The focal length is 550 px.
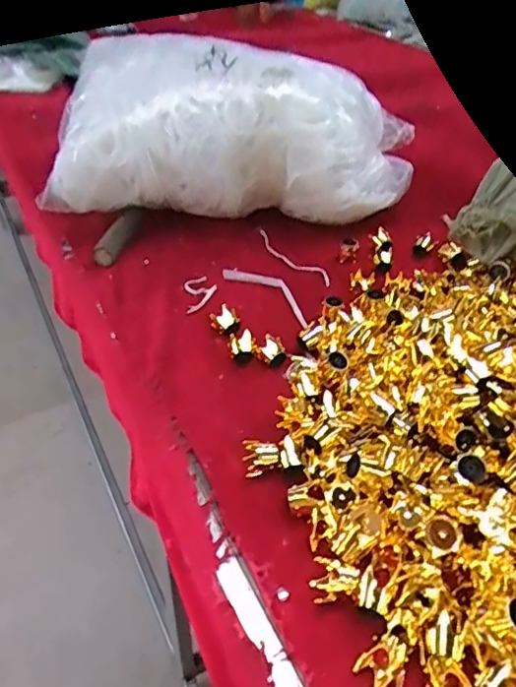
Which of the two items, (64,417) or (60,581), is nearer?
(60,581)

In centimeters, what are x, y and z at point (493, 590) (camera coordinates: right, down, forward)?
(15.2, 15.8, 35.5)

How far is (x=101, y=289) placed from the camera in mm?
648

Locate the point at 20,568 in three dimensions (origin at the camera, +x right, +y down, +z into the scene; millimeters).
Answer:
(-505, 478, 1172)

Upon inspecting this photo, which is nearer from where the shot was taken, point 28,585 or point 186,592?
point 186,592

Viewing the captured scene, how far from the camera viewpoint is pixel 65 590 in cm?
113.8

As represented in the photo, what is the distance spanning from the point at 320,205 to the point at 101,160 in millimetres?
291

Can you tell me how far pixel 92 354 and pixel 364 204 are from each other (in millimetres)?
423

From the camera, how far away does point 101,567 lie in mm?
1156

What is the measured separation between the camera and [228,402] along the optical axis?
503mm

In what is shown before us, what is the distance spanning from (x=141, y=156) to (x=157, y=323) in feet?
0.780

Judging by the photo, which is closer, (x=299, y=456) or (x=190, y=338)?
(x=299, y=456)

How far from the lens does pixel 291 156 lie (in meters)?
0.710

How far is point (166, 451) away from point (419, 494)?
212 mm

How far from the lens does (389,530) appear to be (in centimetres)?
39.3

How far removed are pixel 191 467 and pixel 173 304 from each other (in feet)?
0.753

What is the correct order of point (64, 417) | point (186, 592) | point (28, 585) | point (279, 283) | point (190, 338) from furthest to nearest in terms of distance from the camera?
point (64, 417) > point (28, 585) > point (279, 283) > point (190, 338) > point (186, 592)

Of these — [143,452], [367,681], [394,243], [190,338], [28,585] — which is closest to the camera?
[367,681]

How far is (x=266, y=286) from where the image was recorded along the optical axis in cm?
66.2

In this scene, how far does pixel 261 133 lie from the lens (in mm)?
698

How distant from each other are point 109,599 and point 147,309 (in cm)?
77.7

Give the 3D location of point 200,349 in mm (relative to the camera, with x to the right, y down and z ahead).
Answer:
(-58, 6, 560)

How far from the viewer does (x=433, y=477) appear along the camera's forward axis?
42.6cm
